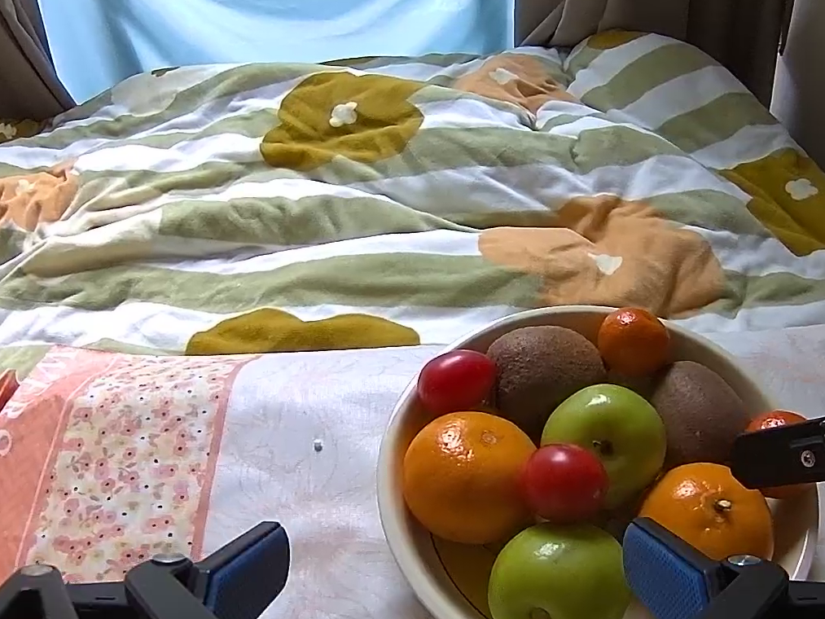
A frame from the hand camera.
Input: To grasp the red tomato-like fruit located at x=562, y=479, what opening width is needed? A rough figure will do.
Output: around 3 centimetres
Input: Could you tell me how far apart the red tomato-like fruit located at x=562, y=479 and the striped quilt located at x=358, y=203 really are? A rough figure will do.
Output: around 62 centimetres
Input: Depth-wise, which is further back, the red tomato-like fruit located at x=562, y=479 or the striped quilt?
Output: the striped quilt
